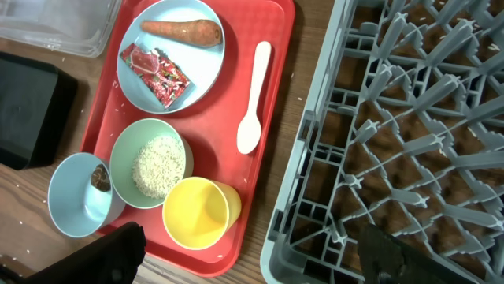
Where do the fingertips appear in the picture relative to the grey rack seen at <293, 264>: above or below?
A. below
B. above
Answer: B. above
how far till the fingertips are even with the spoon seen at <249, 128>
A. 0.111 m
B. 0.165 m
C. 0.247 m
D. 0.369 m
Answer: C. 0.247 m
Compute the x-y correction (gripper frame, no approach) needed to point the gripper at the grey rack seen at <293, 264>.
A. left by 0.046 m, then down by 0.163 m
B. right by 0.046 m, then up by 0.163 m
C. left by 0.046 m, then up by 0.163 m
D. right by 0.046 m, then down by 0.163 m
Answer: D. right by 0.046 m, then down by 0.163 m
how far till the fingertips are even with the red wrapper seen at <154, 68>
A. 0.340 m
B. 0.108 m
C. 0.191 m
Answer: A. 0.340 m
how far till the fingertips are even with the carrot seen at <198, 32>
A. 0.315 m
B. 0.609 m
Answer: A. 0.315 m
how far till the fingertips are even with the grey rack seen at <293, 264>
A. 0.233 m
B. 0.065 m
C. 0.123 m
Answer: C. 0.123 m
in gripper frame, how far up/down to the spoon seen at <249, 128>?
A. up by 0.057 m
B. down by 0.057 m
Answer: B. down by 0.057 m
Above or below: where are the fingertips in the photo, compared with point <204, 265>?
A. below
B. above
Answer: B. above
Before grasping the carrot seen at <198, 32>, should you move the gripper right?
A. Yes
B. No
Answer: B. No
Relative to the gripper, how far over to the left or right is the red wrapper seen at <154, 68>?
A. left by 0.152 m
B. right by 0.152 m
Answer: A. left by 0.152 m
